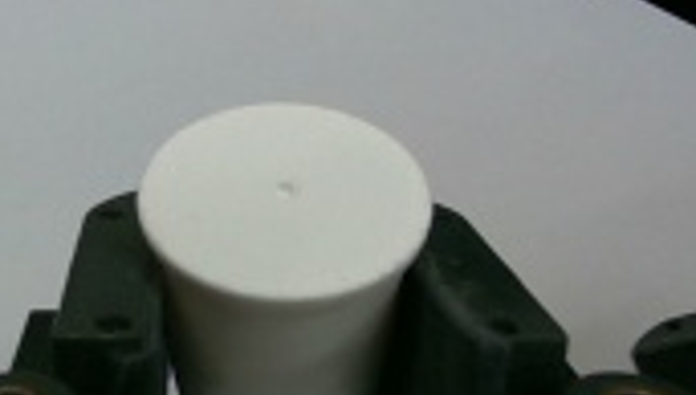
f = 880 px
Prompt: From the spot at pixel 494,132, how far is the cylinder at 278,327 in mm?
Response: Roughly 322 mm in a straight line.

Prompt: What is the distance between the camera and the cylinder at 278,327 in mm?
Response: 81 mm or so.

Prompt: The spot at pixel 681,266 further away than the spot at pixel 478,384? Yes or no?
Response: Yes

Prompt: Compared with the spot at pixel 461,26, is the spot at pixel 494,132 farther from the camera? Yes or no?
Response: No

